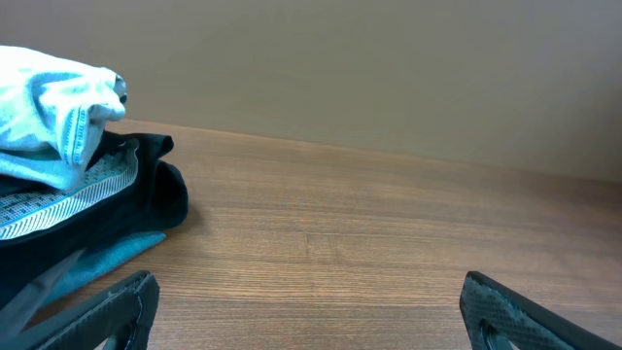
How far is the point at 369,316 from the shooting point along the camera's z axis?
0.301 meters

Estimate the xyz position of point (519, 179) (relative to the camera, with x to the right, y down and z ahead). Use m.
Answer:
(0.451, 0.008, 0.679)

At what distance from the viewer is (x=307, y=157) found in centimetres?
56.9

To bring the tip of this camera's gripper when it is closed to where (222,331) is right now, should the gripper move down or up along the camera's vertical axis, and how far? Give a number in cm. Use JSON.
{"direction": "down", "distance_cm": 9.5}

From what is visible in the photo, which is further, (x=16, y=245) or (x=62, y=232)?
(x=62, y=232)

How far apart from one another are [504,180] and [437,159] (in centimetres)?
14.1

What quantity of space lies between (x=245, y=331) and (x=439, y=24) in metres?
0.549

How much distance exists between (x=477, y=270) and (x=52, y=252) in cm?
43.2

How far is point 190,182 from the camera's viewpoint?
1.430 feet

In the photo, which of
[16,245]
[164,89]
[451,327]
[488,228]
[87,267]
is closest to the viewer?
[16,245]

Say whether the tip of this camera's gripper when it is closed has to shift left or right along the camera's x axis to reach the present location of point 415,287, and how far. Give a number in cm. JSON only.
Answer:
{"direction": "right", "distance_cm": 11.5}

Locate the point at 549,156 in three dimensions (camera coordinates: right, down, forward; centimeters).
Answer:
(54.4, -4.5, 71.3)

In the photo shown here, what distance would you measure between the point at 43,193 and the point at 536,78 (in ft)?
2.519

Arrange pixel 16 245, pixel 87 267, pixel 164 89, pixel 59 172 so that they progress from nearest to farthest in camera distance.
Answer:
pixel 16 245, pixel 59 172, pixel 87 267, pixel 164 89

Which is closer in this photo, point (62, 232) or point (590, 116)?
point (62, 232)

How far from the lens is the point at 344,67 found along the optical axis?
1.840ft

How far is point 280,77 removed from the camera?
55.9 centimetres

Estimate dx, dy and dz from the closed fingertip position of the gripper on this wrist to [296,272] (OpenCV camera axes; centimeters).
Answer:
(-1.4, 6.8, 23.5)

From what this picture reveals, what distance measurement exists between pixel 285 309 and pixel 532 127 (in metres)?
0.661

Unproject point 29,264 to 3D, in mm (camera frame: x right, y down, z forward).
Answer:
(-191, 60, 211)

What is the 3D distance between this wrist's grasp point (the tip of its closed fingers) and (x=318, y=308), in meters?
0.222

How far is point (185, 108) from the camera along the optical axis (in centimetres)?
57.0

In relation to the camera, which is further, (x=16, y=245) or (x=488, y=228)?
(x=488, y=228)

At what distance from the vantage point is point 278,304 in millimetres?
293

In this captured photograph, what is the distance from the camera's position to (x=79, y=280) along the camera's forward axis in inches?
10.29

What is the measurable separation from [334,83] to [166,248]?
1.306 feet

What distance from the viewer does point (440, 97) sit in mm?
610
